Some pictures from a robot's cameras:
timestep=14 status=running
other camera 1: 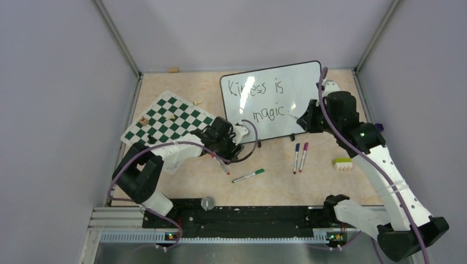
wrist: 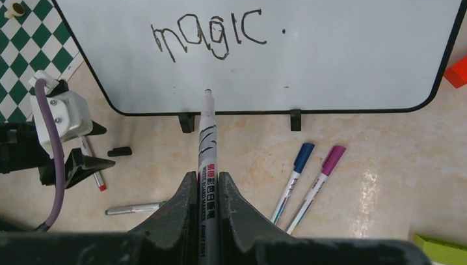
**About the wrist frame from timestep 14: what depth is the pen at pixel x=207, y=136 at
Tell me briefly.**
The pen at pixel x=207, y=136 sits 6 in from the camera.

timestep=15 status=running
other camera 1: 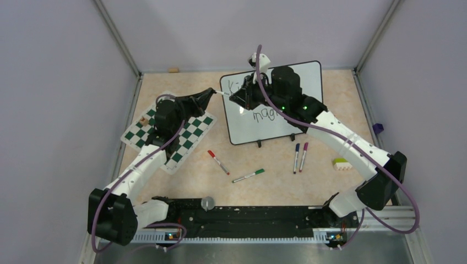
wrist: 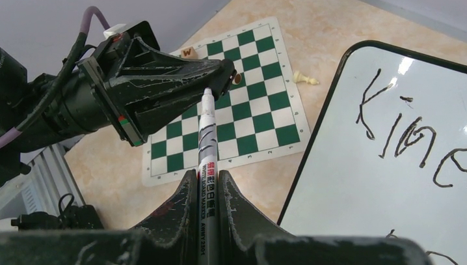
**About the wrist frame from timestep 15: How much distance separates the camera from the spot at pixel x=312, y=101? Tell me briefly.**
The spot at pixel x=312, y=101 sits 20 in from the camera.

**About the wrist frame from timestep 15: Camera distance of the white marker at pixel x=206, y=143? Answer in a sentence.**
The distance between the lens and the white marker at pixel x=206, y=143 is 6 in.

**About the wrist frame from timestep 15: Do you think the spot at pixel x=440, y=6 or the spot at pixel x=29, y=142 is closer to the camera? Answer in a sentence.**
Comparing the spot at pixel x=440, y=6 with the spot at pixel x=29, y=142, the nearer to the camera is the spot at pixel x=29, y=142.

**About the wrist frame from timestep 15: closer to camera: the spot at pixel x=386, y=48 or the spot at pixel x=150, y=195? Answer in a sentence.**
Between the spot at pixel x=386, y=48 and the spot at pixel x=150, y=195, the one closer to the camera is the spot at pixel x=386, y=48.

